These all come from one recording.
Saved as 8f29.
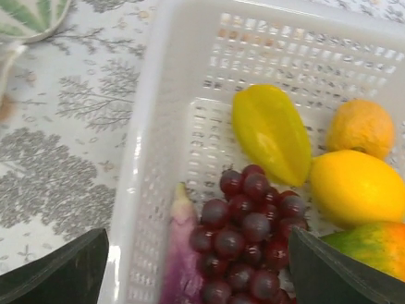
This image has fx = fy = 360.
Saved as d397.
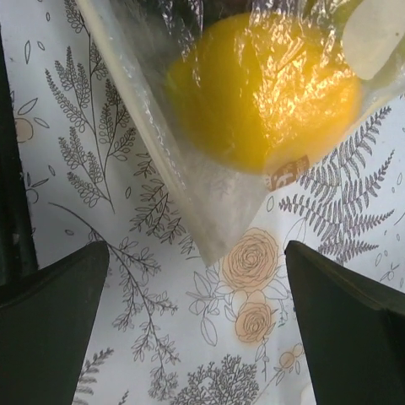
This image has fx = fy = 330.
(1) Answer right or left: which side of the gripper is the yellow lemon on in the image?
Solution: right
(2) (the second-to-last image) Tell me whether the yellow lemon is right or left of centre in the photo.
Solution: right
